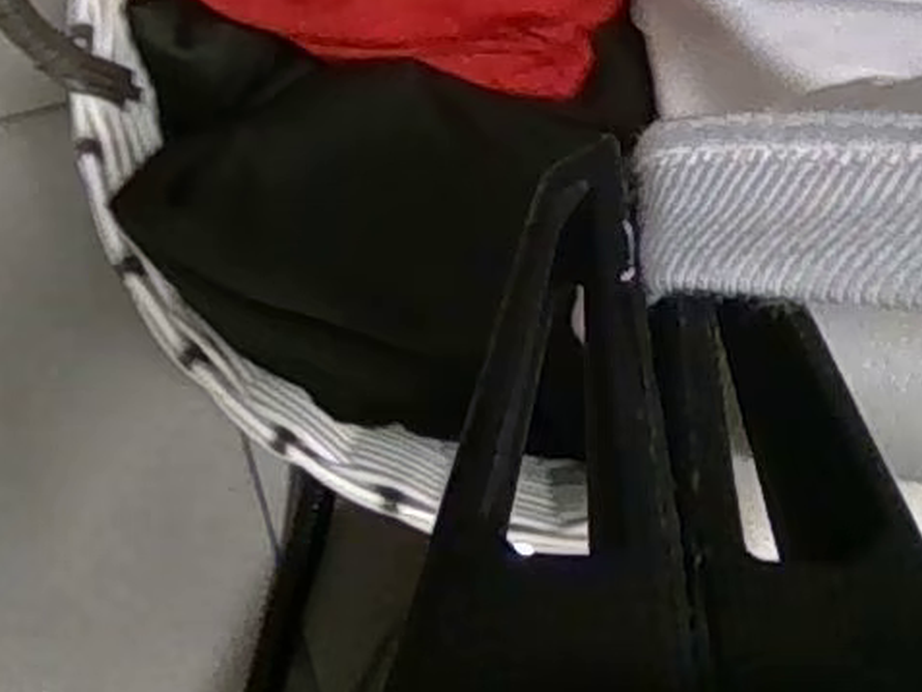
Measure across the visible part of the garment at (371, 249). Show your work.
Physical span ≈ 13.3 cm
Opposite edges: (355, 422), (389, 60)
Span in the image = √((389 - 355)² + (422 - 60)²) = 364 px
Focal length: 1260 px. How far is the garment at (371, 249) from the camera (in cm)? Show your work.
Depth = focal length × physical span / span in the image = 1260 × 13.3 / 364 = 46.0 cm
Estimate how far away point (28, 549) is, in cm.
73.4
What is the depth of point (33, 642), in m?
0.733
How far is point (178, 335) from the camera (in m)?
0.437
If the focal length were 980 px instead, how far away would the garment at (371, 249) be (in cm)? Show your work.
Depth = focal length × physical span / span in the image = 980 × 13.3 / 364 = 35.8 cm
